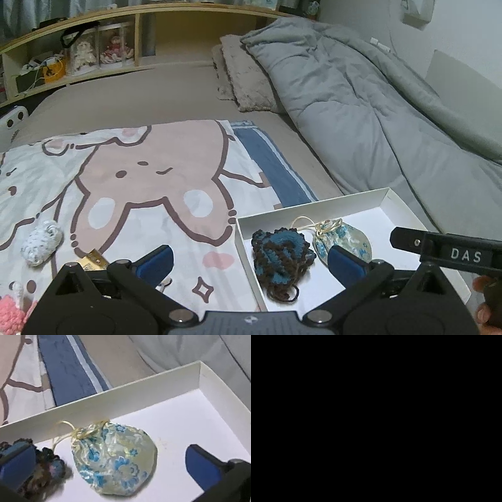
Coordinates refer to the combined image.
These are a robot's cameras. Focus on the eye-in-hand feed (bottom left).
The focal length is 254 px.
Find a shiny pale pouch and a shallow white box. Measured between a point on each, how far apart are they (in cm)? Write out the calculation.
Shiny pale pouch: at (117, 465), depth: about 24.7 cm
Shallow white box: at (226, 387), depth: about 28.0 cm
Difference across the image: about 15.2 cm
Depth difference = 28.0 - 24.7 = 3.3 cm
Distance = sqrt(difference across the image^2 + depth difference^2) = sqrt(15.2^2 + 3.3^2) = 15.6 cm
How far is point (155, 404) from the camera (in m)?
0.34
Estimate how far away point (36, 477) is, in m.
0.25
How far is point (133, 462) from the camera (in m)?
0.25
